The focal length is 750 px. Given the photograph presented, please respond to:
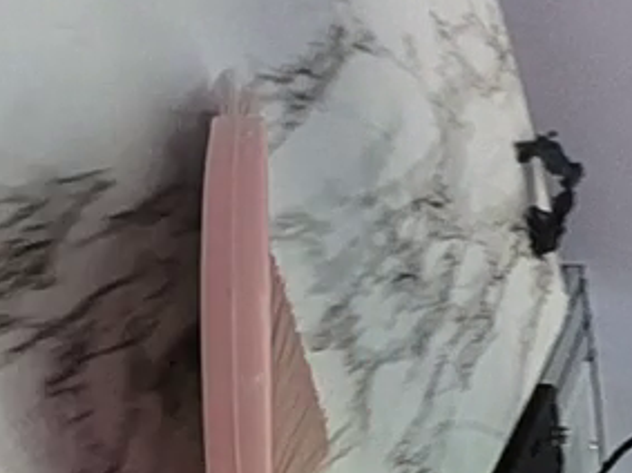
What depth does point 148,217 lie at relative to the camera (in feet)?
0.582

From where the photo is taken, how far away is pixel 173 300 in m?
0.182

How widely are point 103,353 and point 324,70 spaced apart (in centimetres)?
12.7

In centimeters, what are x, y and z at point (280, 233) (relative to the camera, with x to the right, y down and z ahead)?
(-1.0, -0.1, 22.0)

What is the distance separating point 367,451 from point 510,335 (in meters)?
0.145

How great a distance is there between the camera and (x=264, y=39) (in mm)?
221

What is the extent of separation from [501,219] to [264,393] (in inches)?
11.27

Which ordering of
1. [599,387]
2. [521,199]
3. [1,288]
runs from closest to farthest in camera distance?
1. [1,288]
2. [521,199]
3. [599,387]

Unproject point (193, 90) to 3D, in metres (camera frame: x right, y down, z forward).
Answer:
(-0.032, -0.039, 0.194)

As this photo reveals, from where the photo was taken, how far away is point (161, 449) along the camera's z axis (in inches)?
6.90

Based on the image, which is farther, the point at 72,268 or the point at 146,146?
the point at 146,146

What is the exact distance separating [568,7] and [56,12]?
354 millimetres

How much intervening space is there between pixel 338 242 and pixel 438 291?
77 millimetres

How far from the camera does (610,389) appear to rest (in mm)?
536

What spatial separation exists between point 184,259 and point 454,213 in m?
0.164

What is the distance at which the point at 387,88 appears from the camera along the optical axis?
281mm

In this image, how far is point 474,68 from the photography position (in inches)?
14.08

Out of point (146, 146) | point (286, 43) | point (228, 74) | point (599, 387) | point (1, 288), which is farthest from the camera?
point (599, 387)

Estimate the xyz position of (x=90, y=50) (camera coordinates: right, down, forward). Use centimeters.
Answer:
(-5.1, -4.4, 16.6)

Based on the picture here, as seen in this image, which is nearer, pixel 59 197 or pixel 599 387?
pixel 59 197

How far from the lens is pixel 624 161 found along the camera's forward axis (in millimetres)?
461

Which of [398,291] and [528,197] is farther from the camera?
[528,197]

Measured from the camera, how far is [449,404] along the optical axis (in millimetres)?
310
